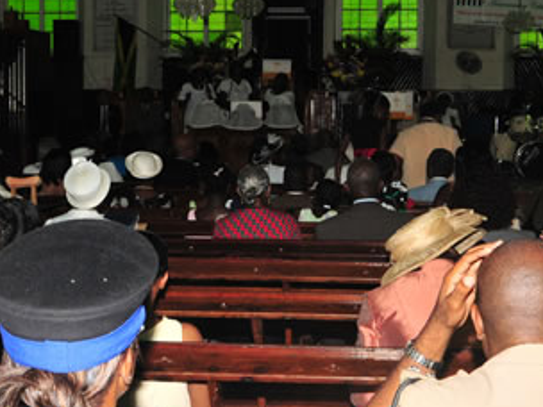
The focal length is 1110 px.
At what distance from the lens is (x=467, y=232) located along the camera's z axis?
330cm

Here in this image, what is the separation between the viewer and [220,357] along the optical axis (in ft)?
9.41

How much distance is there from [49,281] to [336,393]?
3.32m

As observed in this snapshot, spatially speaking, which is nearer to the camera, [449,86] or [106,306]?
[106,306]

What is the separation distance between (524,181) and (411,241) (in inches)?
422

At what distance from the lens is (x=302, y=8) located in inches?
709

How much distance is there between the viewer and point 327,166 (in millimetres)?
9568

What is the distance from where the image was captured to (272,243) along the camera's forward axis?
5.05m

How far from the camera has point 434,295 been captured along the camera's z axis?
3297 mm

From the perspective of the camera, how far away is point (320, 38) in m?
18.2

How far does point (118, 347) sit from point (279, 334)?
4.33 m

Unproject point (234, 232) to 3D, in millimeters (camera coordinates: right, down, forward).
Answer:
(-182, 146, 5524)

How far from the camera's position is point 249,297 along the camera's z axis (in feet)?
13.2

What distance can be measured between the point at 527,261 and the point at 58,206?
4.94 metres

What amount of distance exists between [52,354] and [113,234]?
187 mm

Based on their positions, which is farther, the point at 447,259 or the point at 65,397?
the point at 447,259

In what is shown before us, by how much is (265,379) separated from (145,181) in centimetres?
604

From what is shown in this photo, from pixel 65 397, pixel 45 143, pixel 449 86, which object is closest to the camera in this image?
pixel 65 397

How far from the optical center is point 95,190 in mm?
4367

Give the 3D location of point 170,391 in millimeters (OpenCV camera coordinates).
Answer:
(-284, 531, 3136)

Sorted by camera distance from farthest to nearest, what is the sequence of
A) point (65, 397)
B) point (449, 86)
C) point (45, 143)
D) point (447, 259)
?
1. point (449, 86)
2. point (45, 143)
3. point (447, 259)
4. point (65, 397)

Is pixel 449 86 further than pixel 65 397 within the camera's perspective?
Yes

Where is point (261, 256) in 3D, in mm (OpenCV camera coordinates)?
(-43, 233, 4920)
